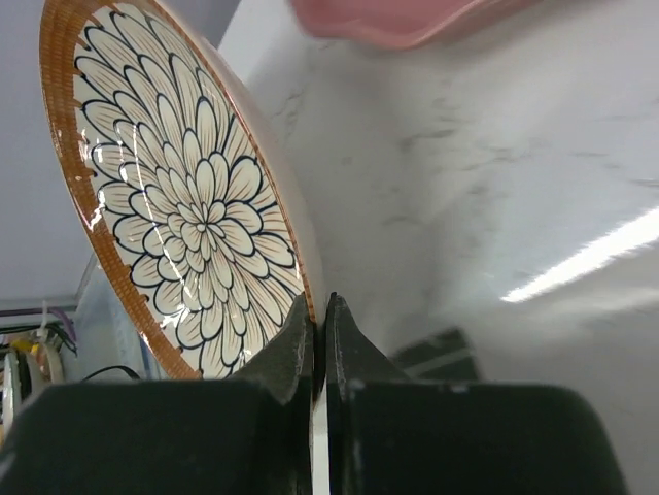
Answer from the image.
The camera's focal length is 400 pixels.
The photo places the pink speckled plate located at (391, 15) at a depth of 139 mm.
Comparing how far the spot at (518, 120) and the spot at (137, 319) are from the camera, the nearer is the spot at (518, 120).
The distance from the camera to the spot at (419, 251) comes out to 143 mm.
